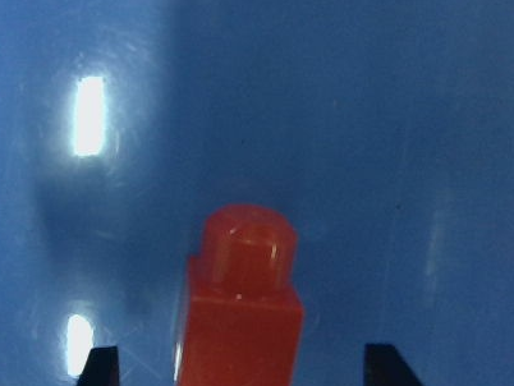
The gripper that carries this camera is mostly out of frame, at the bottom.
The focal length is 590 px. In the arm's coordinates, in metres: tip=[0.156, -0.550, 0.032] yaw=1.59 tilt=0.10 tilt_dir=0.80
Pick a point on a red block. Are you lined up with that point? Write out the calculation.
Red block: pixel (239, 344)
Spot straight below the gripper: (236, 360)
Offset right in the image ≈ 0.001 m
Offset up in the image ≈ 0.004 m
Image right, in the arm's axes = (cos(yaw), sin(yaw)) = (cos(1.59), sin(1.59)) = (-0.019, 1.000)
Image up, in the arm's axes = (-sin(yaw), cos(yaw)) = (-1.000, -0.019)
Move = offset right * image right + offset up * image up = 0.001 * (-0.019, 1.000) + 0.004 * (-1.000, -0.019) = (-0.004, 0.001) m
Goal = tip + move = (0.156, -0.550) + (-0.004, 0.001) = (0.152, -0.549) m
Distance to move = sqrt((-0.004)^2 + 0.001^2) = 0.004 m
Lined up (within 0.02 m)? 0.004 < 0.02, so yes
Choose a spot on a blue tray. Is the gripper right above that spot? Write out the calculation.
Blue tray: pixel (358, 45)
Spot straight below the gripper: (236, 360)
Offset right in the image ≈ 0.043 m
Offset up in the image ≈ 0.086 m
Image right, in the arm's axes = (cos(yaw), sin(yaw)) = (cos(1.59), sin(1.59)) = (-0.019, 1.000)
Image up, in the arm's axes = (-sin(yaw), cos(yaw)) = (-1.000, -0.019)
Move = offset right * image right + offset up * image up = 0.043 * (-0.019, 1.000) + 0.086 * (-1.000, -0.019) = (-0.087, 0.041) m
Goal = tip + move = (0.156, -0.550) + (-0.087, 0.041) = (0.069, -0.509) m
Distance to move = sqrt((-0.087)^2 + 0.041^2) = 0.096 m
Lined up (within 0.02 m)? 0.096 >= 0.02, so no
